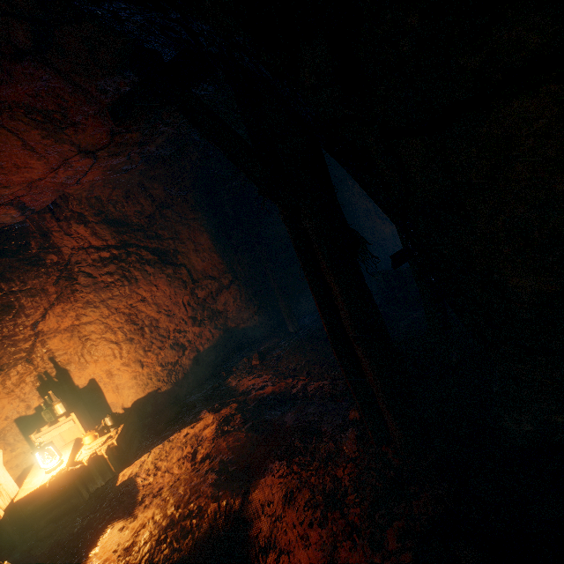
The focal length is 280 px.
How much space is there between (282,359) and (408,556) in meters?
4.29

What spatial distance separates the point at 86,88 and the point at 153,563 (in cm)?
461

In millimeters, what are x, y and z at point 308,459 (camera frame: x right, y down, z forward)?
(312, 2062, 3275)

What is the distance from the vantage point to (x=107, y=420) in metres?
4.80

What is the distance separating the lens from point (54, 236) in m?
5.34

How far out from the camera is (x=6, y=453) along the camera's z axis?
510 cm

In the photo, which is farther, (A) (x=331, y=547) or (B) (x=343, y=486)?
(B) (x=343, y=486)

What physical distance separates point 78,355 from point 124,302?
133 centimetres

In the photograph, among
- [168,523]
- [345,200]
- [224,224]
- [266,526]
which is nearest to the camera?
[266,526]

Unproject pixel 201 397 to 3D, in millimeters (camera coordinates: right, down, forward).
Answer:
(-1698, 2440, 5938)

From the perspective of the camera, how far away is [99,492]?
13.3 ft

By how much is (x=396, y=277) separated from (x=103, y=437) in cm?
615

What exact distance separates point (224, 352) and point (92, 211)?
4.25 m

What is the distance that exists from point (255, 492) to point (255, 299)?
5.00 meters

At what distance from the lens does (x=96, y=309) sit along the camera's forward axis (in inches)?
224

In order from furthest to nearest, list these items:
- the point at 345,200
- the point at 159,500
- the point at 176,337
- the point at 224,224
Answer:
1. the point at 345,200
2. the point at 224,224
3. the point at 176,337
4. the point at 159,500

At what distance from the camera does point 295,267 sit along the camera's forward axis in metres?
7.84

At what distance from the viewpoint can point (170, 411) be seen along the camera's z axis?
5.39 meters

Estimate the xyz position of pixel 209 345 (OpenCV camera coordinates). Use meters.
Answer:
(-1.81, 1.59, 7.02)

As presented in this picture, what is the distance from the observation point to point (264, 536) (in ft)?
8.67

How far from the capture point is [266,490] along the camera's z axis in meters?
3.05

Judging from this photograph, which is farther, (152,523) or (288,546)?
(152,523)

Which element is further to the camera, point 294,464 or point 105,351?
point 105,351
